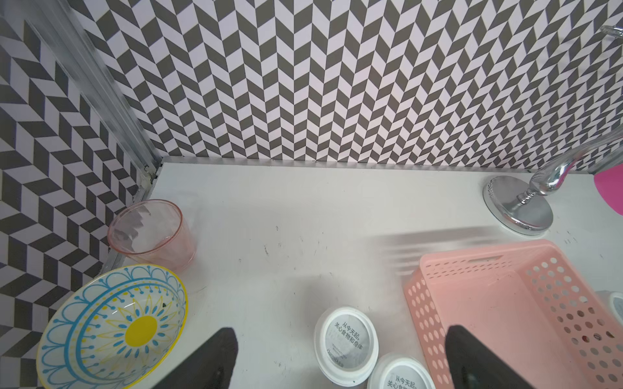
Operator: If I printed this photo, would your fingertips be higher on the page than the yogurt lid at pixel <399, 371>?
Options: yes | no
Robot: yes
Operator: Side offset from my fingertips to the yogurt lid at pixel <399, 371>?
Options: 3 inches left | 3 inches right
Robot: 3 inches right
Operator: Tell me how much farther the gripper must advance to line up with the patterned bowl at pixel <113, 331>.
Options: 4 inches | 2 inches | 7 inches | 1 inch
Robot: 4 inches
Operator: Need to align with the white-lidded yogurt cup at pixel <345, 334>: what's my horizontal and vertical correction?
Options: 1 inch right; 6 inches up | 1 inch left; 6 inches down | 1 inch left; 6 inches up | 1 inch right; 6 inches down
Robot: 1 inch right; 6 inches down
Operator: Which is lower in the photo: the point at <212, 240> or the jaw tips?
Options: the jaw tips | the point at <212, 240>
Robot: the jaw tips
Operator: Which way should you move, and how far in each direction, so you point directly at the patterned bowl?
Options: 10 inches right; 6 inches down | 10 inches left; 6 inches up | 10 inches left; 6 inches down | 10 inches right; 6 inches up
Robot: 10 inches left; 6 inches down
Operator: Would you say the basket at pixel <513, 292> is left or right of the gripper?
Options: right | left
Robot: right
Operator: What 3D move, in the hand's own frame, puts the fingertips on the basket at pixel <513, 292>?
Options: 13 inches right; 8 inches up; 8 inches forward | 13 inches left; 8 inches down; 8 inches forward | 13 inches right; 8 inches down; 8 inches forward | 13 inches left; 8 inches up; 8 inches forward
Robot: 13 inches right; 8 inches down; 8 inches forward
